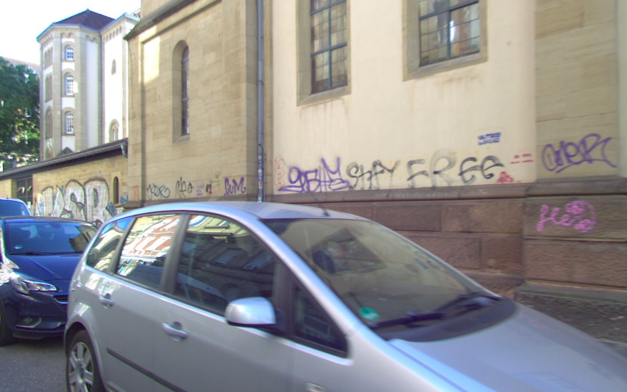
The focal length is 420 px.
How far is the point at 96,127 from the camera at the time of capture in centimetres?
3104

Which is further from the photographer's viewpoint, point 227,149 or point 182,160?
point 182,160

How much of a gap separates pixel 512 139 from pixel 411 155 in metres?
1.53

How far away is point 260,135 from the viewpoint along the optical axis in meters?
8.85

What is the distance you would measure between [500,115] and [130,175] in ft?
32.9

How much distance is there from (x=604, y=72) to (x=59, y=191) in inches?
723

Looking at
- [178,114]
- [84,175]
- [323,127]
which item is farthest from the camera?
[84,175]

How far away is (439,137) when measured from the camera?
21.2 feet

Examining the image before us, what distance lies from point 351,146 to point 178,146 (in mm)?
5101

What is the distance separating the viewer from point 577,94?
4.84 meters

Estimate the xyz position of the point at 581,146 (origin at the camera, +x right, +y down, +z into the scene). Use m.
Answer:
(3.08, -0.56, 4.82)

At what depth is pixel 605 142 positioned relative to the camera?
15.4 ft

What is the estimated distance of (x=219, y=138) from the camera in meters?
9.41

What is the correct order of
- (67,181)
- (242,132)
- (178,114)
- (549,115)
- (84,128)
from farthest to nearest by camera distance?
(84,128) → (67,181) → (178,114) → (242,132) → (549,115)

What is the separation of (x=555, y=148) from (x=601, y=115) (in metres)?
0.55

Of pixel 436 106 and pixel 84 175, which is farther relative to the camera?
pixel 84 175

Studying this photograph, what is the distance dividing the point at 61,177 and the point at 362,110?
47.5ft

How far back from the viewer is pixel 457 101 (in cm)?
629

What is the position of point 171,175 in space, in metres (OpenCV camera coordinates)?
(-3.68, -0.52, 10.74)

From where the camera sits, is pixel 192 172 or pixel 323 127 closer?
pixel 323 127

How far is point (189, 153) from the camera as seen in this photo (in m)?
10.2

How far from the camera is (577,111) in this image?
4833mm

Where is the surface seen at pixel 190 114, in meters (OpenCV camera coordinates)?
(-2.99, -1.93, 10.15)
